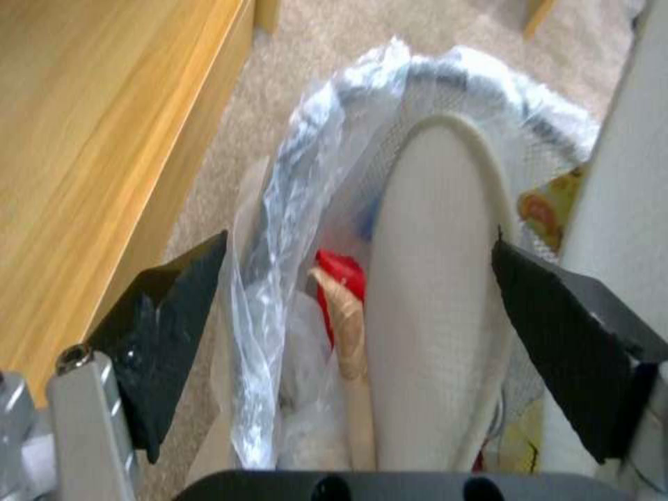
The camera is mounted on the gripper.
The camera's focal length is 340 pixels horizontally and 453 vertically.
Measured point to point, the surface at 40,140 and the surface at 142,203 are 9 centimetres apart.
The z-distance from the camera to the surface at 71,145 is 27 centimetres.
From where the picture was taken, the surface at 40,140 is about 27 centimetres away.
